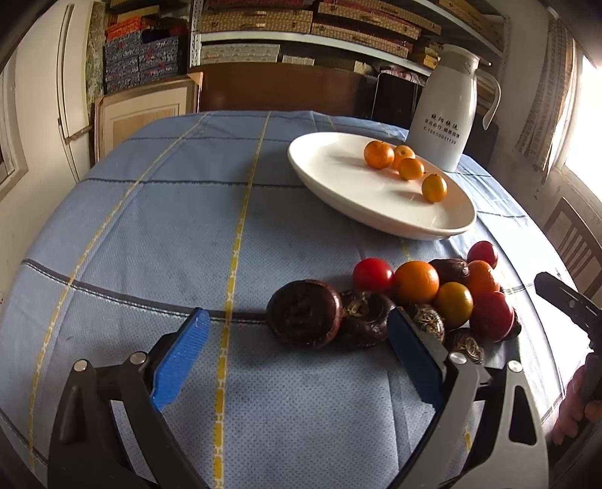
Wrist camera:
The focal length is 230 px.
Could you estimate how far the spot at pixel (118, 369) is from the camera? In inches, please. 2.1
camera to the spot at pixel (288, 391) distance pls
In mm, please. 113
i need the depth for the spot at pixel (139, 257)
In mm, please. 165
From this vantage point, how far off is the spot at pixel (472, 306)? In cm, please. 13.3
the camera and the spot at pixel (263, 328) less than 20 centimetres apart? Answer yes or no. yes
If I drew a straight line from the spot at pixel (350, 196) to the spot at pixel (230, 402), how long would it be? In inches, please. 9.0
